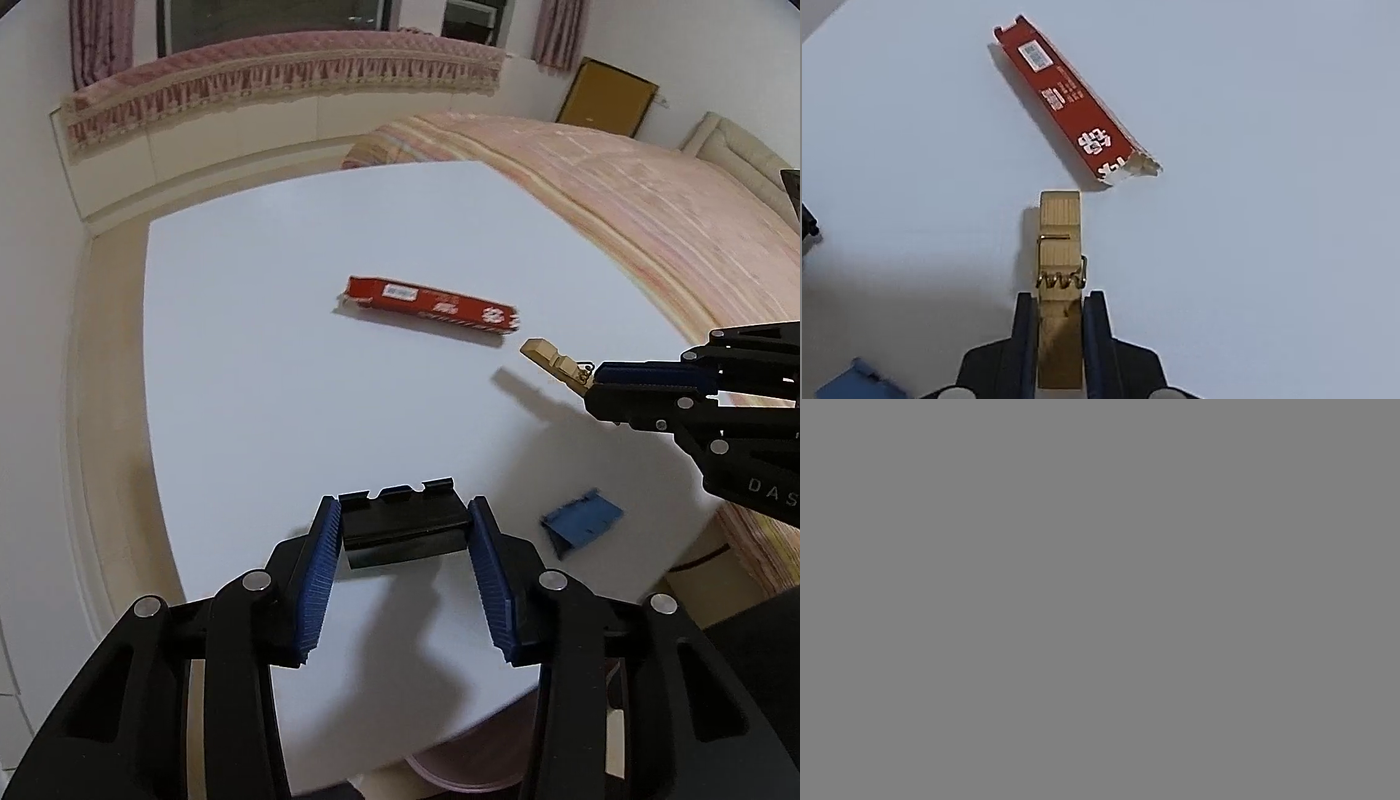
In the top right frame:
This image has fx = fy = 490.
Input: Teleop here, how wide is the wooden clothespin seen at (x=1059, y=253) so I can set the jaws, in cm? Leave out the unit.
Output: 1.3
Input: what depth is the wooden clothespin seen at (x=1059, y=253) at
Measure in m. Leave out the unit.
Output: 0.133
